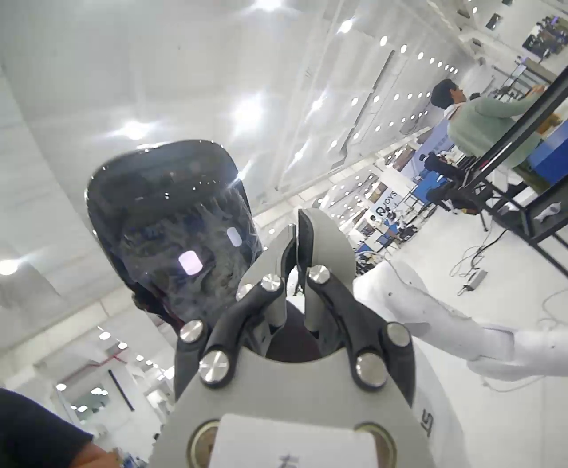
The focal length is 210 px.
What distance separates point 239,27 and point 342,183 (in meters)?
5.149

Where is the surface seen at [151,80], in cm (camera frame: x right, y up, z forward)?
(-217.1, 224.8, 299.1)

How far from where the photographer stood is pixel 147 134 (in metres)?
3.545

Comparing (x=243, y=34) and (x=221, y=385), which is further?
(x=243, y=34)

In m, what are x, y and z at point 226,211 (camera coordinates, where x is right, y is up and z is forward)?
(-0.069, 0.018, 0.223)

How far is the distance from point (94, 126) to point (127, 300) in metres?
3.638

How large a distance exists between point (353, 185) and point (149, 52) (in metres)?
6.169

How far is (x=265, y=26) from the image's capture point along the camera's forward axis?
3210 millimetres

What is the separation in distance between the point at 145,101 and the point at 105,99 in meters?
0.544

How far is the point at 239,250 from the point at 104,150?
471.3 cm

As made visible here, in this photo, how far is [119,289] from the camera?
4688 mm

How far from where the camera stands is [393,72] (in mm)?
5409

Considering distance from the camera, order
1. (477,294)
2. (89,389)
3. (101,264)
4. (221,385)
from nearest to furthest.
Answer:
(221,385) → (477,294) → (101,264) → (89,389)

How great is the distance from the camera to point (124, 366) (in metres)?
5.151

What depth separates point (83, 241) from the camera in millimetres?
3598

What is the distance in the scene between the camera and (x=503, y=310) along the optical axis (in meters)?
1.654

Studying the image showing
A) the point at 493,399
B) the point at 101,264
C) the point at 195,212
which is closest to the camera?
the point at 195,212

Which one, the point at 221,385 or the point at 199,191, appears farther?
the point at 199,191

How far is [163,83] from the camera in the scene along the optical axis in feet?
10.187

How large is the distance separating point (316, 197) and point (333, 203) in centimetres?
58.6

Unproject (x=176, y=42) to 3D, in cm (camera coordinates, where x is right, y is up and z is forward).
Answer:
(-169.0, 267.0, 279.6)

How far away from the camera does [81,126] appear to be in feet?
9.707
